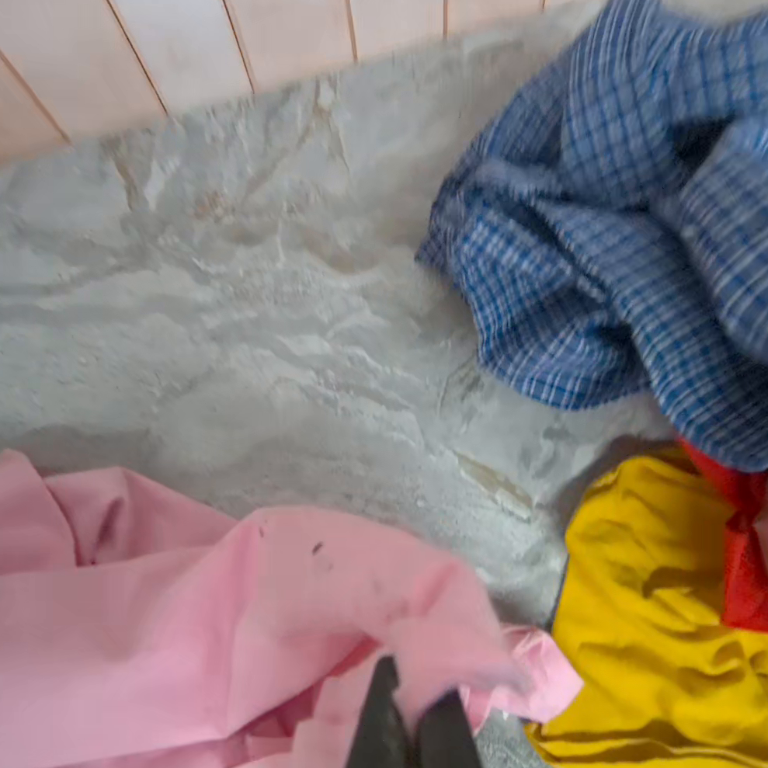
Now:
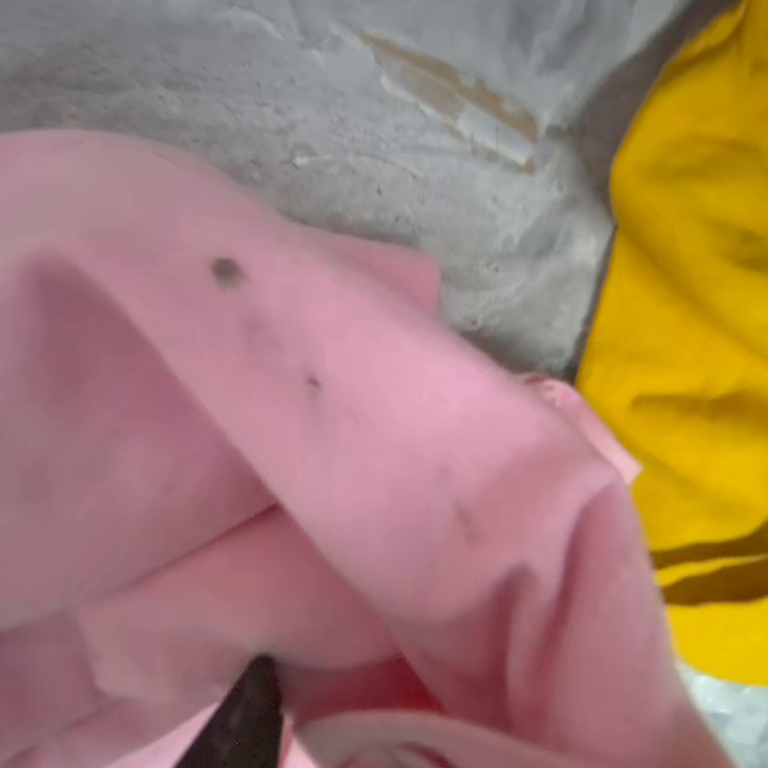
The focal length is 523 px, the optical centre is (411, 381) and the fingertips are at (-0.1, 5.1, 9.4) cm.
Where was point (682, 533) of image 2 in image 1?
[607, 723]
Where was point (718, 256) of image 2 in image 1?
[611, 579]
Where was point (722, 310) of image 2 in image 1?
[617, 603]
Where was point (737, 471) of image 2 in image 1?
[632, 689]
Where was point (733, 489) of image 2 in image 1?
[632, 699]
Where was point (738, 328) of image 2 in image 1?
[624, 613]
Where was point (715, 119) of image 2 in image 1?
[610, 513]
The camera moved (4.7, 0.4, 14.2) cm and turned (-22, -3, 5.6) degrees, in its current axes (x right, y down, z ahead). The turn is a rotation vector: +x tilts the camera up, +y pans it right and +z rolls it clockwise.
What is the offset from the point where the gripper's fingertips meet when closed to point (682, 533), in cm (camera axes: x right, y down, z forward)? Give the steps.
In image 1: (607, 723)
Lens distortion: small, but non-square pixels can throw off triangulation
Estimated depth ≈ 12.3 cm
Right of the camera ≈ 6.4 cm
Down from the camera ≈ 3.3 cm
From the fingertips = (right, down, depth) − fingertips = (6.4, 3.3, 12.3) − (-0.1, 5.1, 9.4) = (6.5, -1.8, 2.9) cm
Would the fingertips close on that exact spot? no
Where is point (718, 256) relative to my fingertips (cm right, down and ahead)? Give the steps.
In image 1: (611, 579)
Lens distortion: small, but non-square pixels can throw off triangulation
Estimated depth ≈ 10.6 cm
Right of the camera ≈ 6.3 cm
Down from the camera ≈ -2.4 cm
From the fingertips = (right, down, depth) − fingertips = (6.3, -2.4, 10.6) − (-0.1, 5.1, 9.4) = (6.4, -7.5, 1.2) cm
Would the fingertips close on that exact spot? no
